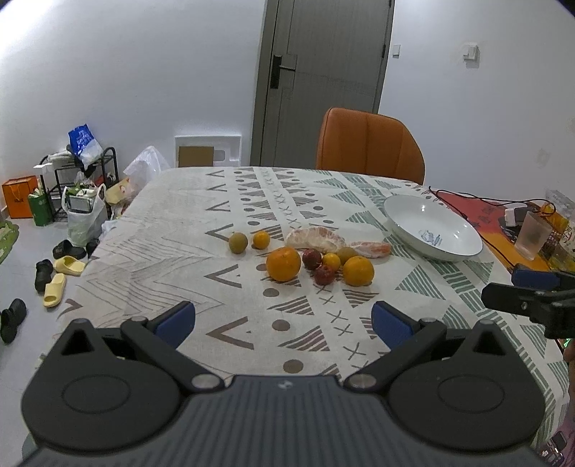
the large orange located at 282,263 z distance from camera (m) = 0.302
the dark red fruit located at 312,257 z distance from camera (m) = 0.331
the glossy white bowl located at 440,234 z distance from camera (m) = 0.458
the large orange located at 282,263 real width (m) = 0.041
